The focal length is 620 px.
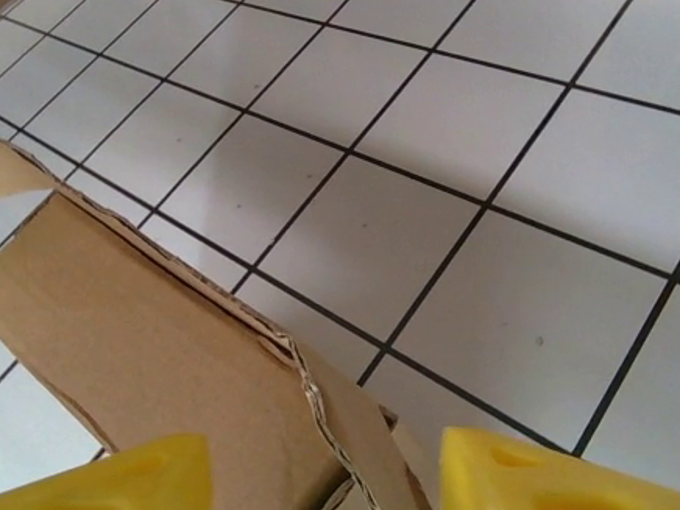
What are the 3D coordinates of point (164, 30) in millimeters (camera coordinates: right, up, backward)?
(-159, 203, -544)

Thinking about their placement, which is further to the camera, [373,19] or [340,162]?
[373,19]

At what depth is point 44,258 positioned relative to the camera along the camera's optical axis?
19.9 cm

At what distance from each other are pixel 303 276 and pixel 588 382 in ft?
0.52

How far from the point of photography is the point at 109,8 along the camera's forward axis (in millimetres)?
594

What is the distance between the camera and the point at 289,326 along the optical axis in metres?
0.34

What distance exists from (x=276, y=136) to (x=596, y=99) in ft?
0.67

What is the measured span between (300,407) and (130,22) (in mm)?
528

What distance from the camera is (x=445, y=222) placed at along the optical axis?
0.35m

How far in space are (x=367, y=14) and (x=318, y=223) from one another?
0.643ft

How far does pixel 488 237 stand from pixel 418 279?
1.75 inches

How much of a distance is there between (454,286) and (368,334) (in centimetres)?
5.2

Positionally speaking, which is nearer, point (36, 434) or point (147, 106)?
point (36, 434)

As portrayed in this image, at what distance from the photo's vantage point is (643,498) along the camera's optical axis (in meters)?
0.07

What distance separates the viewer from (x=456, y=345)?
0.31 meters

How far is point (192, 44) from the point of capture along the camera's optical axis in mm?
519

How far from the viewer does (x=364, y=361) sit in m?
0.32

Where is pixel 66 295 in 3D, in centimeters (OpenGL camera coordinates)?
(-8.5, -1.3, -18.7)

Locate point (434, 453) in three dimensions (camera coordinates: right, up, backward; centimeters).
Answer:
(4.3, -9.0, -28.6)

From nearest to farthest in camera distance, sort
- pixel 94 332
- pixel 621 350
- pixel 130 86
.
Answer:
pixel 94 332 → pixel 621 350 → pixel 130 86

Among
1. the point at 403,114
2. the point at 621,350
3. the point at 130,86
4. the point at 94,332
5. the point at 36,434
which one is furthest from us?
the point at 130,86

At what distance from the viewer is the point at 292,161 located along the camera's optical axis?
41.0cm

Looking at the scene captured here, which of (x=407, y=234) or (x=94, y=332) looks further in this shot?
(x=407, y=234)
